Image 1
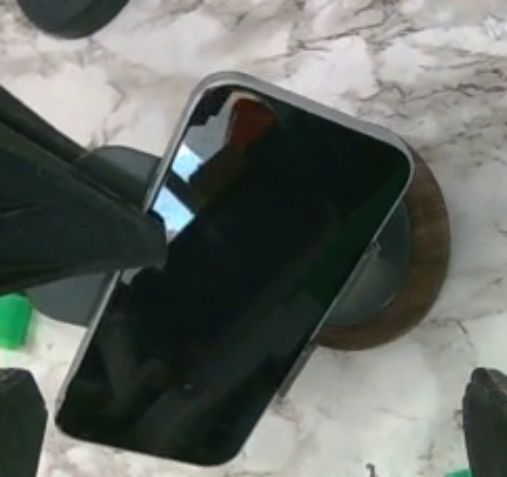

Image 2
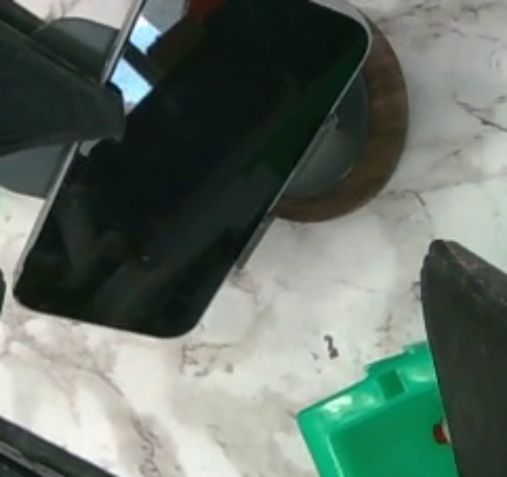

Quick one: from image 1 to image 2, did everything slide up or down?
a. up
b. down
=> a
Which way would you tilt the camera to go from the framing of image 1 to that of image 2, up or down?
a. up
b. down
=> b
